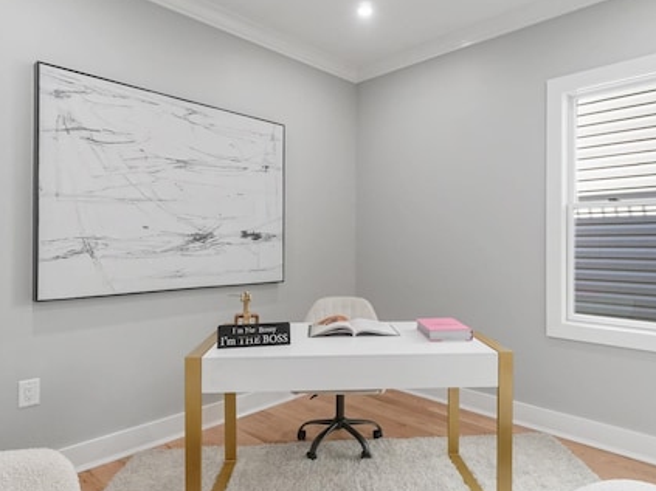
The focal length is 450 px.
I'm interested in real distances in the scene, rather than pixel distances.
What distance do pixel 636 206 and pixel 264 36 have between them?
2.65 m

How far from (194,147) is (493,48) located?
2.10 metres

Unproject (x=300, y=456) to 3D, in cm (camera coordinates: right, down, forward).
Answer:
(-14, 115, 249)

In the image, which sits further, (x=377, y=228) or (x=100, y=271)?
(x=377, y=228)

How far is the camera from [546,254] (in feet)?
8.85

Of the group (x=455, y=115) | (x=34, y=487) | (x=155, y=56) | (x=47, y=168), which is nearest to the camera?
(x=34, y=487)

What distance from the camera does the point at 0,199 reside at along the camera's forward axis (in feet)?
7.15

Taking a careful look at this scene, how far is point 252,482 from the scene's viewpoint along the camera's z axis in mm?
2222

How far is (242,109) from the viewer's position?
3091mm

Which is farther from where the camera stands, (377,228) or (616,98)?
(377,228)

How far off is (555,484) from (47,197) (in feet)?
9.27

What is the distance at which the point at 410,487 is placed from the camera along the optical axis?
2117mm

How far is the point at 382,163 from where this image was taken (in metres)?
3.70

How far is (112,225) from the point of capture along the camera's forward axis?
248 centimetres

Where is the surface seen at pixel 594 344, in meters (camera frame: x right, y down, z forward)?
(1.58, 0.58, 2.53)

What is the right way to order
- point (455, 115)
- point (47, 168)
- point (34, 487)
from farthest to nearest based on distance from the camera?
1. point (455, 115)
2. point (47, 168)
3. point (34, 487)

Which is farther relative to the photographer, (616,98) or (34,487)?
(616,98)

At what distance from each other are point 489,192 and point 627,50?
1.13 metres

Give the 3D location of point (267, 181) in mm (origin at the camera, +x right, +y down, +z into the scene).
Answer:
(-413, -452, 3184)

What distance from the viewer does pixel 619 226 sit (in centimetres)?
254

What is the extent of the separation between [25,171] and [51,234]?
12.6 inches

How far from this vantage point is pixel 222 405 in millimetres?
3006

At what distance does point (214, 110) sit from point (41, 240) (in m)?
1.24
